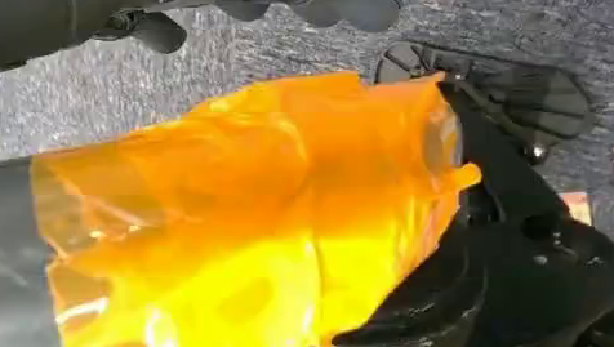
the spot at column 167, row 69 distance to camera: 851mm
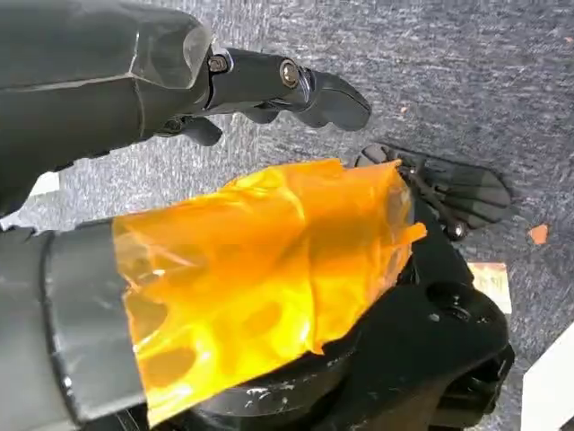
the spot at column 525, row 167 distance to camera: 544mm
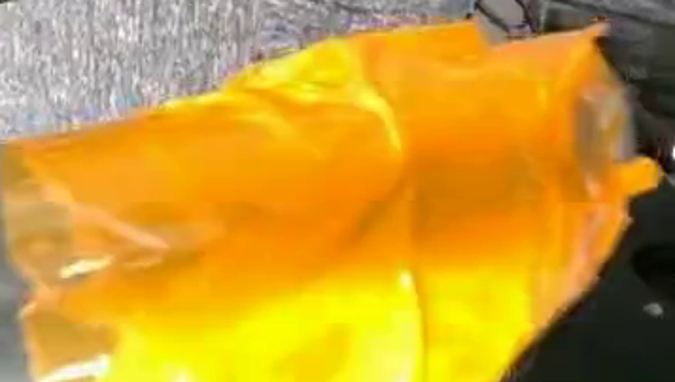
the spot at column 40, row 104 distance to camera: 991mm
